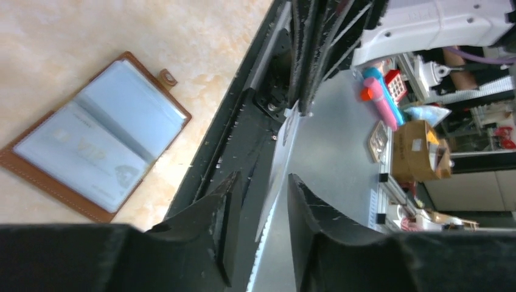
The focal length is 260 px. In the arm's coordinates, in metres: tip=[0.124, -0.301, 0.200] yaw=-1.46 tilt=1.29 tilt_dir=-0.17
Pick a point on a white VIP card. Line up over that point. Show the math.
White VIP card: at (70, 147)
Going straight down, the gripper lands at: (138, 201)
Offset right in the image ~ -0.070 m
Offset up in the image ~ 0.042 m
Image right, in the arm's axes = (cos(yaw), sin(yaw)) = (cos(-1.46), sin(-1.46)) = (0.111, -0.994)
Image up, in the arm's axes = (-sin(yaw), cos(yaw)) = (0.994, 0.111)
Move = offset right * image right + offset up * image up = -0.070 * (0.111, -0.994) + 0.042 * (0.994, 0.111) = (0.034, 0.074) m
Goal = tip + move = (0.124, -0.301) + (0.034, 0.074) = (0.158, -0.227) m
Distance to move = sqrt(0.034**2 + 0.074**2) = 0.081 m
Lined up to begin with (within 0.02 m)? 0.081 >= 0.02, so no
